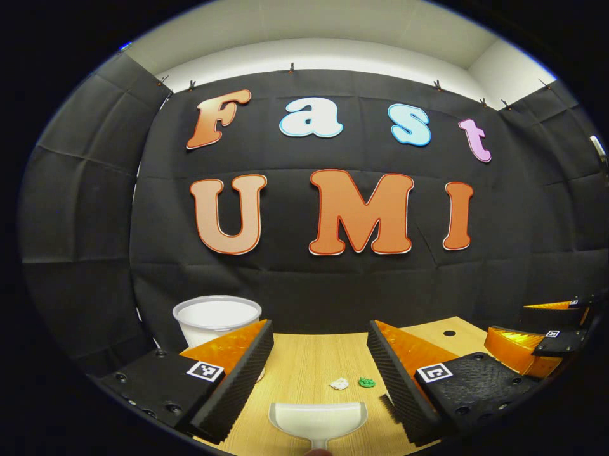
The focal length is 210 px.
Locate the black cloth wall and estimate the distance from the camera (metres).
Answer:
[320, 278], 0.526 metres

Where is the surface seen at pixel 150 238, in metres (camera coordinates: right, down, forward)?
(-0.496, 0.035, 0.511)

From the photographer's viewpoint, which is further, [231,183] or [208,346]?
[231,183]

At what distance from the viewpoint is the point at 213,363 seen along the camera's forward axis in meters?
0.06

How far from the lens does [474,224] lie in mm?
490

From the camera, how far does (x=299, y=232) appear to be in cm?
52.5

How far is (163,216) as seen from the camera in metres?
0.53

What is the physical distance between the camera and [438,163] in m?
0.52

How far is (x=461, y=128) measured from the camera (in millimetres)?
506

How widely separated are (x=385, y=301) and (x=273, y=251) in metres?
0.36

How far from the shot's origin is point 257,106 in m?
0.57

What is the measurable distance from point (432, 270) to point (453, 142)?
0.51 meters

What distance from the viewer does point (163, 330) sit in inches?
19.95

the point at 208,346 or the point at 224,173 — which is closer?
the point at 208,346

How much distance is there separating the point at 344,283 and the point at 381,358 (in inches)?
17.96

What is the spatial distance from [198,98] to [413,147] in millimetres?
865

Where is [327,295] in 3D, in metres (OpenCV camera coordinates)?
(0.060, 0.211, 0.528)
